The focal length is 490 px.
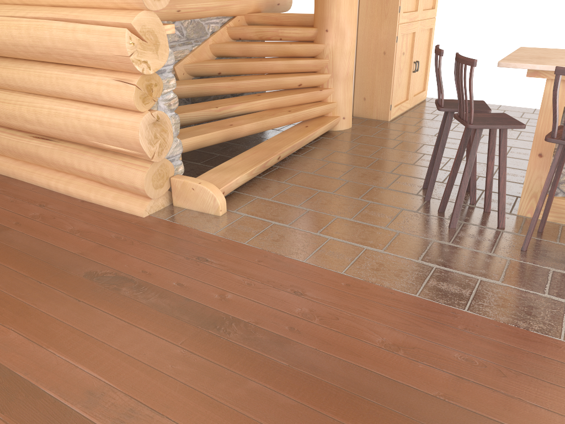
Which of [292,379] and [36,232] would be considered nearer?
[292,379]

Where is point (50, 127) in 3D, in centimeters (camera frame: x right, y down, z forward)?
(-210, -77, 444)

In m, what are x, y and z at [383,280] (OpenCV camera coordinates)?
(0.67, 0.46, 3.26)

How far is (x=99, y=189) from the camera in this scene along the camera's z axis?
444 centimetres

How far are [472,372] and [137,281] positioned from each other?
6.93 feet

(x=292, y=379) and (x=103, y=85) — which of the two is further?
(x=103, y=85)

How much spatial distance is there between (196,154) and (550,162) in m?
3.66

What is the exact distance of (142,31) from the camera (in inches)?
144

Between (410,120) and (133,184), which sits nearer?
(133,184)

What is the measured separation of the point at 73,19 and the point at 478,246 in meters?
3.58

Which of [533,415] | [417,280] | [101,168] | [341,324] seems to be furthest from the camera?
[101,168]

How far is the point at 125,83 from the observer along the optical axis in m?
3.78

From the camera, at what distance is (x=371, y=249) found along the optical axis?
364cm

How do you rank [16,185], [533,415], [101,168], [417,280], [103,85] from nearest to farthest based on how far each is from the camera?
1. [533,415]
2. [417,280]
3. [103,85]
4. [101,168]
5. [16,185]

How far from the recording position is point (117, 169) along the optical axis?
420 cm

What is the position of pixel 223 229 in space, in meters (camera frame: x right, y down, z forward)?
(-0.48, 0.14, 3.96)

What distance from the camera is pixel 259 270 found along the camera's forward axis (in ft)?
11.1

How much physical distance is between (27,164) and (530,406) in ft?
15.9

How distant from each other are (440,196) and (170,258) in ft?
8.35

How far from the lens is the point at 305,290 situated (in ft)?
10.4

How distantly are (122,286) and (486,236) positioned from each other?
2.74 meters

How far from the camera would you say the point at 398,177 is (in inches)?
198

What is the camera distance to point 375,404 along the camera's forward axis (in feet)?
7.53
